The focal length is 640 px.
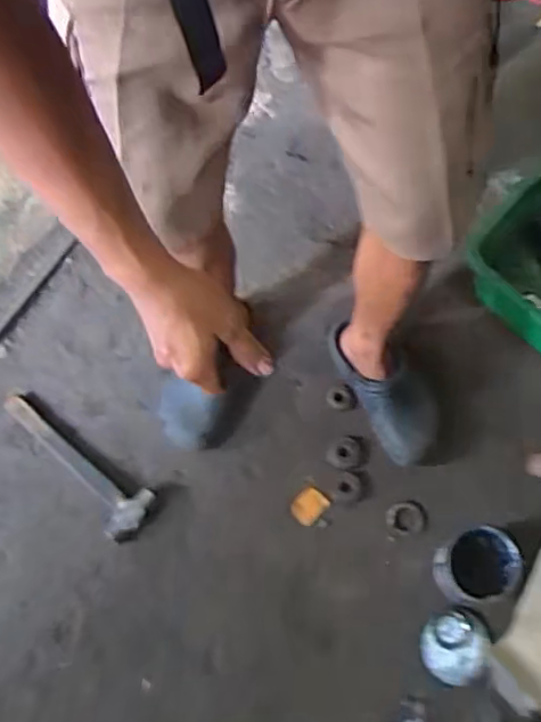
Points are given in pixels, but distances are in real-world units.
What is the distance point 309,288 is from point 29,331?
49.2 centimetres

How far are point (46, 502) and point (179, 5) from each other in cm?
80.2

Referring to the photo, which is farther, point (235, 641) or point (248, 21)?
point (235, 641)

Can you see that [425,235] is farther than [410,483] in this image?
No

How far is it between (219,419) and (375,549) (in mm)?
307

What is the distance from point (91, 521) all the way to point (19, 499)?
12.1cm

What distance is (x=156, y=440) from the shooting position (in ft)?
3.432

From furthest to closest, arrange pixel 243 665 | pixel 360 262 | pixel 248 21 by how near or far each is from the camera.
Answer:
pixel 243 665 → pixel 360 262 → pixel 248 21

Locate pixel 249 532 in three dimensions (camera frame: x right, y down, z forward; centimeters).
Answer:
(-2.6, 25.6, 97.6)

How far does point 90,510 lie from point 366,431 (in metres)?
0.435

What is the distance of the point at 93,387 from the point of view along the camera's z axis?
109.8 cm

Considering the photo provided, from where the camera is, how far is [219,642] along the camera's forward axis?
36.02 inches

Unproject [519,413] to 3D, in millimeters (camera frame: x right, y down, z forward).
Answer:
(379, 79, 928)

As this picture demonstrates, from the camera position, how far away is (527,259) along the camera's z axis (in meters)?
1.110

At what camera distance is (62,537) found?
0.997 meters

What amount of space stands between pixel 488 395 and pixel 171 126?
638mm

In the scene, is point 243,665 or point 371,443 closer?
point 243,665

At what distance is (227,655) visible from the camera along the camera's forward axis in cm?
90.6

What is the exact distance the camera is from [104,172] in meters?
0.428

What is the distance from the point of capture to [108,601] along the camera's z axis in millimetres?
957

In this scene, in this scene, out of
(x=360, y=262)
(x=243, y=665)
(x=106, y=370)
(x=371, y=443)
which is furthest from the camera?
(x=106, y=370)

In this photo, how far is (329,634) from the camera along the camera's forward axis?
0.915 metres

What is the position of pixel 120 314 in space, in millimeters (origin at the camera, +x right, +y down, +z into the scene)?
(-254, -82, 1137)
